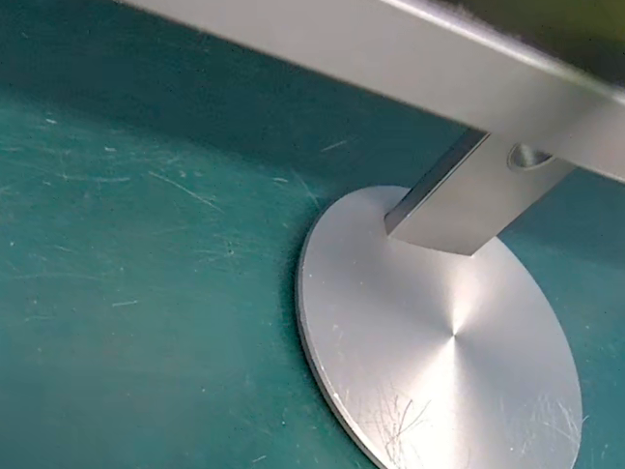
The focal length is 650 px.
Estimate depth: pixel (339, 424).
12.1 inches
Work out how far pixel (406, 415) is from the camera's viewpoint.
12.6 inches
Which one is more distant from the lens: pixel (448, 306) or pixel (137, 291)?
Pixel (448, 306)
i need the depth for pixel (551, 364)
15.7 inches
